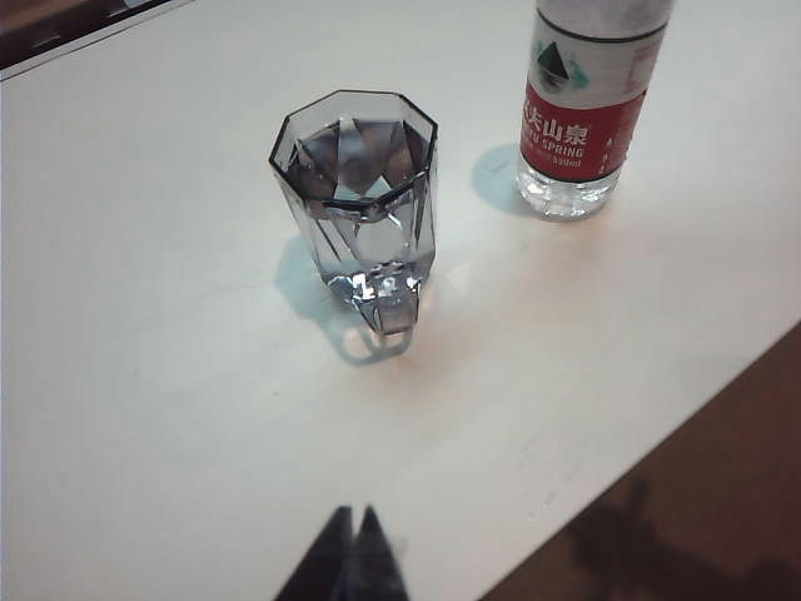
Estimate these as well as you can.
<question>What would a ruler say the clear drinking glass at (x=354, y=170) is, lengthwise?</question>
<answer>Based on the photo, the length of the clear drinking glass at (x=354, y=170) is estimated at 111 millimetres.</answer>
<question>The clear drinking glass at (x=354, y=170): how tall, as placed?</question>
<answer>The clear drinking glass at (x=354, y=170) rises 102 millimetres from the tabletop.</answer>
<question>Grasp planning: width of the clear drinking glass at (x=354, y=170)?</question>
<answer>The physical width of the clear drinking glass at (x=354, y=170) comes out to 68 millimetres.</answer>
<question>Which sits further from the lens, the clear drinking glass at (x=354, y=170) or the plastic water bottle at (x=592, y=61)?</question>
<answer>Between the plastic water bottle at (x=592, y=61) and the clear drinking glass at (x=354, y=170), the greater distance from the camera belongs to the clear drinking glass.</answer>
